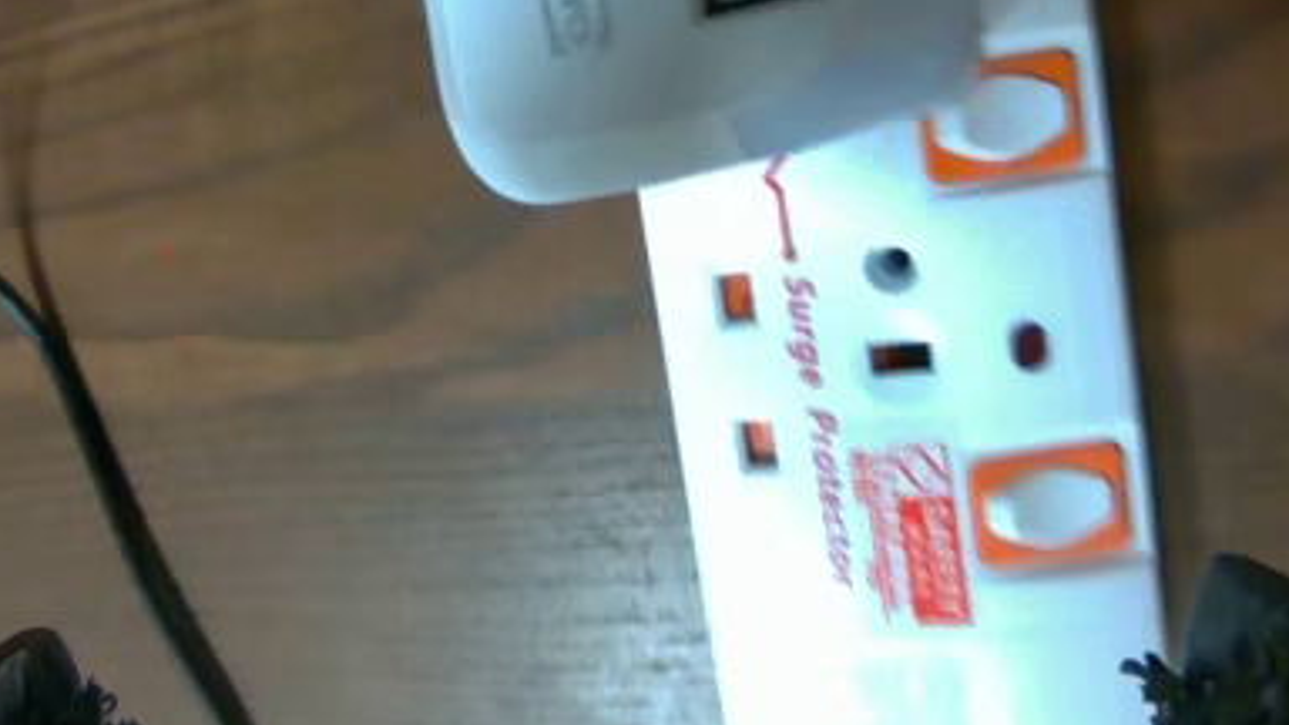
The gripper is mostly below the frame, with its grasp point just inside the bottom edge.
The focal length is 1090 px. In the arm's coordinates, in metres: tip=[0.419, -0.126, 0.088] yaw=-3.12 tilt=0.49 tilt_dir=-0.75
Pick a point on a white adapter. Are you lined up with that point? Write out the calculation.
White adapter: at (646, 62)
Spot straight below the gripper: (772, 478)
Error right in the picture: about -0.009 m
Error up in the picture: about 0.058 m
Picture right, in the arm's axes = (cos(yaw), sin(yaw)) = (cos(-3.12), sin(-3.12)) = (-1.000, -0.022)
Picture up, in the arm's axes = (-sin(yaw), cos(yaw)) = (0.022, -1.000)
Move = error right * picture right + error up * picture up = -0.009 * (-1.000, -0.022) + 0.058 * (0.022, -1.000) = (0.010, -0.058) m
Goal = tip + move = (0.419, -0.126) + (0.010, -0.058) = (0.429, -0.184) m
Distance to move = sqrt(0.010^2 + (-0.058)^2) = 0.059 m
Lined up (within 0.02 m)? 0.059 >= 0.02, so no
